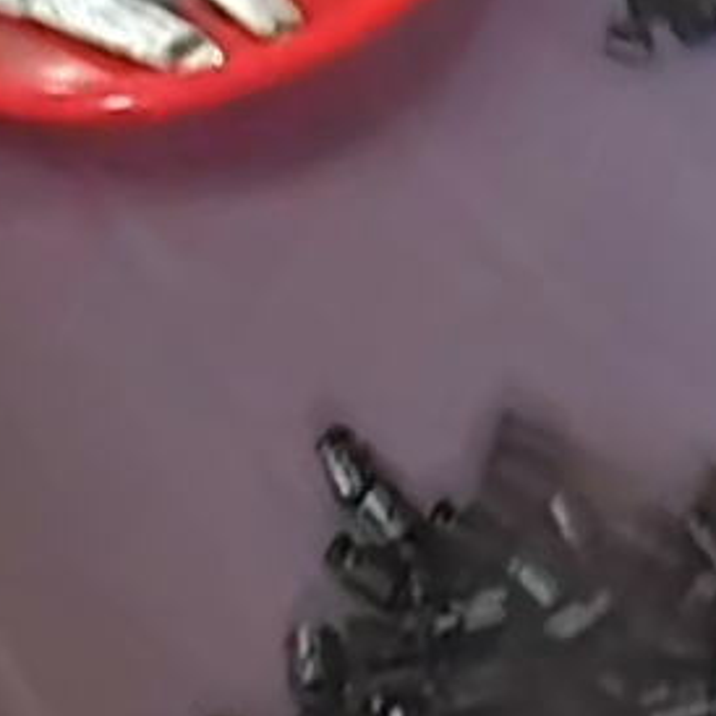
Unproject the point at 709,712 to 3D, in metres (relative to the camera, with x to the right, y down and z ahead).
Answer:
(0.080, 0.080, 0.372)

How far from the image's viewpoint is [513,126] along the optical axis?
1.624ft

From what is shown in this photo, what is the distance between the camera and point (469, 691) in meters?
0.380

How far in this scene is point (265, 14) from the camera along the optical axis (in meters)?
0.507

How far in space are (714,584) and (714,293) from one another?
0.326 ft

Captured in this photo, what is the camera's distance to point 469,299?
45.5 cm

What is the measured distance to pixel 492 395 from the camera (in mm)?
432

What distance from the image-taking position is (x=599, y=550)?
0.400 m

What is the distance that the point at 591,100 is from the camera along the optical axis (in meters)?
0.501

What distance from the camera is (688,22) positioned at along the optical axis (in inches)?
20.40

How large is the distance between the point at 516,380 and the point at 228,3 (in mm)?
162

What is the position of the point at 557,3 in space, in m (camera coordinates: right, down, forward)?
(0.065, -0.115, 0.523)

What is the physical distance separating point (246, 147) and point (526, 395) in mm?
117

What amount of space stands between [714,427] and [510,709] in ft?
0.328

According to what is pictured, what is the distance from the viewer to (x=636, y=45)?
0.514 metres

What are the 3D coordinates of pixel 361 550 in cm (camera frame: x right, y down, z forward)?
(0.1, 4.7, 40.2)
